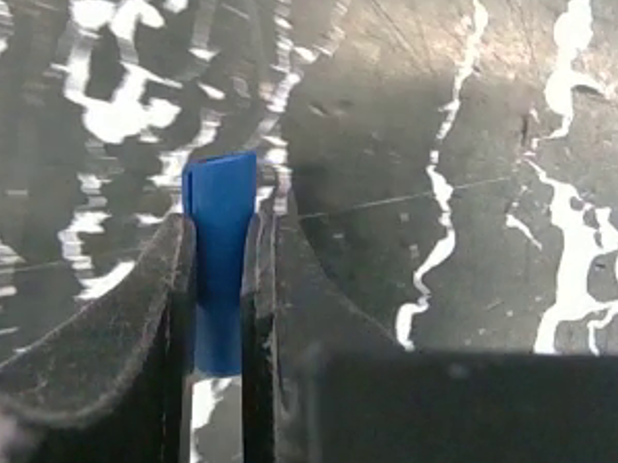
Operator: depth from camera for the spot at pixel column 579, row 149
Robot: Estimated at 20.7 centimeters.
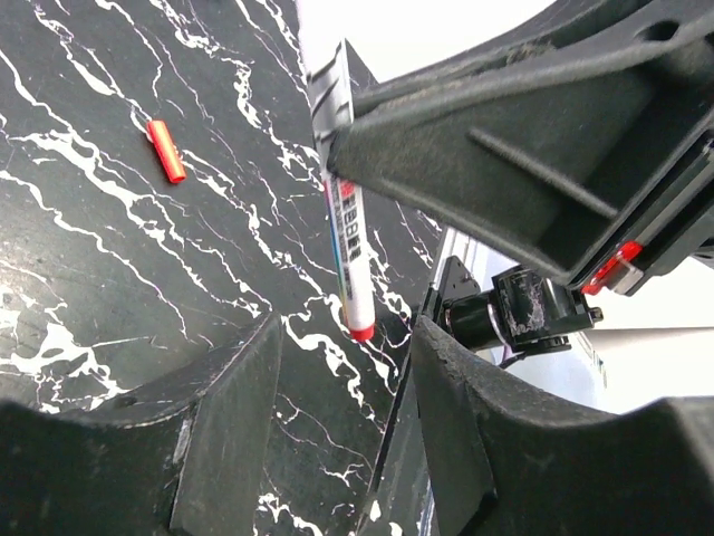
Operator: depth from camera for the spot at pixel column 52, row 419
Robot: Estimated at 4.1 centimeters.
